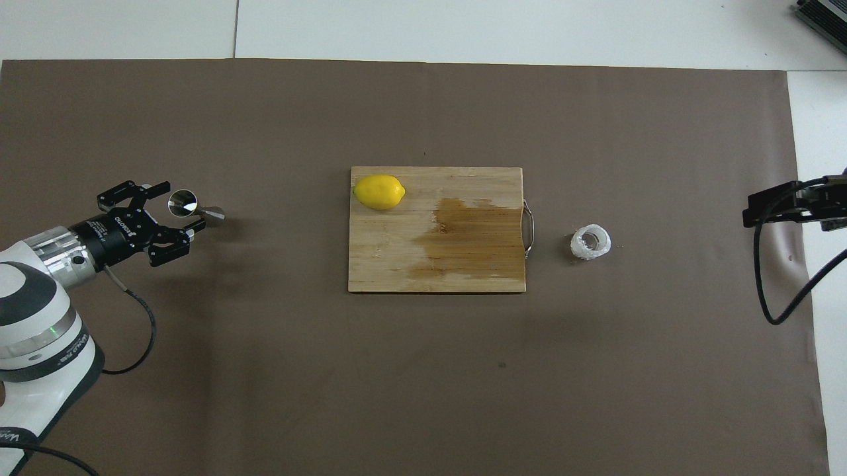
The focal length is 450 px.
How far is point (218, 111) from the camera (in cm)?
91.2
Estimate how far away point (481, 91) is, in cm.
92.7
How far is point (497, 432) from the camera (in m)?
0.836
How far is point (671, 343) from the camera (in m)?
0.857
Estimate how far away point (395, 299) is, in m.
0.862
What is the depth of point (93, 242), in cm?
64.1
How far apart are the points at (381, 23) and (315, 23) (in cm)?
13.7
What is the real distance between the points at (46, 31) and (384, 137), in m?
0.742
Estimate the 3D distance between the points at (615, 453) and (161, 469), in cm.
82.1
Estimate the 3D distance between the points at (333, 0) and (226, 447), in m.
0.905
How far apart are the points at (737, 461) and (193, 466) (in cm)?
98.4
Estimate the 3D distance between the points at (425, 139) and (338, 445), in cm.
60.4
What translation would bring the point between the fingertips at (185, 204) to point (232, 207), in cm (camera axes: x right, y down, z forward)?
3.3, -0.3, 11.3
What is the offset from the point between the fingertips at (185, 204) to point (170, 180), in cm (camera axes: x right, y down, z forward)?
-9.1, -5.5, 11.7
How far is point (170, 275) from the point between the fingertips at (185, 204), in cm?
17.2
